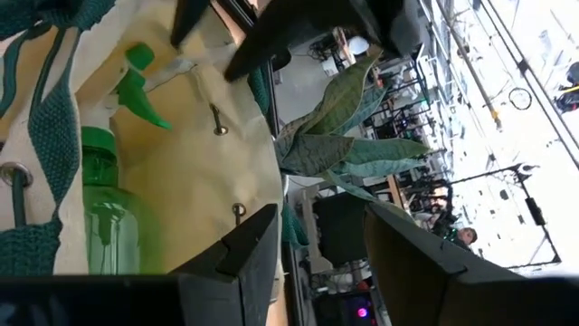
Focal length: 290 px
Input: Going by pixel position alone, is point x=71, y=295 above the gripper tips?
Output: no
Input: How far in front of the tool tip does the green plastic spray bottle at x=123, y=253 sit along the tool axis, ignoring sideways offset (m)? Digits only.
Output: 0.044
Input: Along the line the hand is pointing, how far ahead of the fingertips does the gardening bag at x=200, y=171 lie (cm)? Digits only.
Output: 10.1
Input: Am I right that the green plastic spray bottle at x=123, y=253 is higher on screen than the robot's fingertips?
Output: no
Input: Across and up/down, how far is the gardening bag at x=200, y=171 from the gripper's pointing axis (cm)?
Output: left 7.5 / down 2.3
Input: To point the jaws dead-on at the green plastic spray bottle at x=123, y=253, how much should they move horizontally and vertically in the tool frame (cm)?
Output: left 10.7 / down 5.1
